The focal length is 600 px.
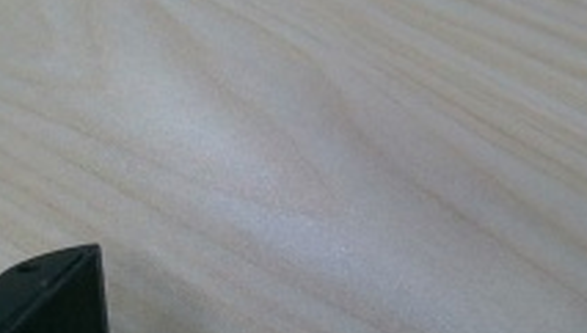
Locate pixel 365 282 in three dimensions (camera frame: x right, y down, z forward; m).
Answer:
(0.013, 0.020, 0.103)

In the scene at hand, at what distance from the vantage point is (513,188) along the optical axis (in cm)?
11.2

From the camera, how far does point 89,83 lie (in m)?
0.132

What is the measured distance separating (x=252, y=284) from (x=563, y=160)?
0.064 metres

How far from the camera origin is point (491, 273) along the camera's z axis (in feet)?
0.337

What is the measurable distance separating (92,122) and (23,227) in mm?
25

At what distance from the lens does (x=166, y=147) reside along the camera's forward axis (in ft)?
0.399

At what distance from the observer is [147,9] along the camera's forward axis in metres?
0.142

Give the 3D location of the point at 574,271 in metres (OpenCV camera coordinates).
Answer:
(0.050, 0.018, 0.102)

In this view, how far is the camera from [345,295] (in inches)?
4.03

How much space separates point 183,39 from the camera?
13.7cm

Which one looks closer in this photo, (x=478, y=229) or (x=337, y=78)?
(x=478, y=229)

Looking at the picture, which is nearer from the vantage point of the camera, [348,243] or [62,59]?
[348,243]

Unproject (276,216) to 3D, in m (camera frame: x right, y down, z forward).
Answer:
(-0.003, 0.009, 0.112)

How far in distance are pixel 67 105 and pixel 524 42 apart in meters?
0.098

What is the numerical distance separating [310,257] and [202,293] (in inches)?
0.78

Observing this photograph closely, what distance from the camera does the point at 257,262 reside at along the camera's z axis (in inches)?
4.21

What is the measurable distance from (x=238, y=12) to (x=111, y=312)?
73 mm

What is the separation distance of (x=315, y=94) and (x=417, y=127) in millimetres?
22

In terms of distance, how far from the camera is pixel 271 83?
129mm

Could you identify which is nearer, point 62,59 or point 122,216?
point 122,216
